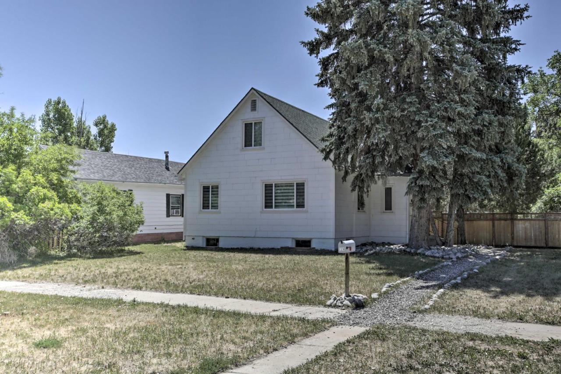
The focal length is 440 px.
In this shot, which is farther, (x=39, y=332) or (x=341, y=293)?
(x=341, y=293)

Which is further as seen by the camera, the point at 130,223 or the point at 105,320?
the point at 130,223

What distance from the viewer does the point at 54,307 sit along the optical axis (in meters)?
8.13

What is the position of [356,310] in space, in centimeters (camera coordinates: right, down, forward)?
(136, 221, 787)

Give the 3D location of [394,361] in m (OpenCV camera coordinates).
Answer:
(1.32, 2.04, 5.12)

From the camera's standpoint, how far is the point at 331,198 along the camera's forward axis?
18.9m

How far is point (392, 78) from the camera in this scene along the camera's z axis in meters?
16.8

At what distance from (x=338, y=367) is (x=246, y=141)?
16.9 meters

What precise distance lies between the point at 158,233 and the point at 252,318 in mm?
20305

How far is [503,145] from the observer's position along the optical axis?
59.3ft

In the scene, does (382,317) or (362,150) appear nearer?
(382,317)

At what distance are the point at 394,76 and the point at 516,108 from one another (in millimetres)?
4981

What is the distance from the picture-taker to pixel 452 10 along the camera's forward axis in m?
16.9

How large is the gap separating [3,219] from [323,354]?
1288 centimetres

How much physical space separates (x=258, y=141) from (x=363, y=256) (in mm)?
7496

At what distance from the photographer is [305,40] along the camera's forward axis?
1945cm

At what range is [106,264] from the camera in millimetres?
14828

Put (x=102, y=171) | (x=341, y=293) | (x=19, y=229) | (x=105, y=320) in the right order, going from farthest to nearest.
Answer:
1. (x=102, y=171)
2. (x=19, y=229)
3. (x=341, y=293)
4. (x=105, y=320)

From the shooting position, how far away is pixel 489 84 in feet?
54.9

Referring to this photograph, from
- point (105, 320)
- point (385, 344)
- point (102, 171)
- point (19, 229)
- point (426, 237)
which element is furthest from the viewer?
point (102, 171)

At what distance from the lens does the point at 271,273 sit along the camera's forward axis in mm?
12297

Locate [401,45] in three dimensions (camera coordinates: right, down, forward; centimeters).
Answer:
(441, -515, 1605)

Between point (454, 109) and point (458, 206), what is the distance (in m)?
6.15
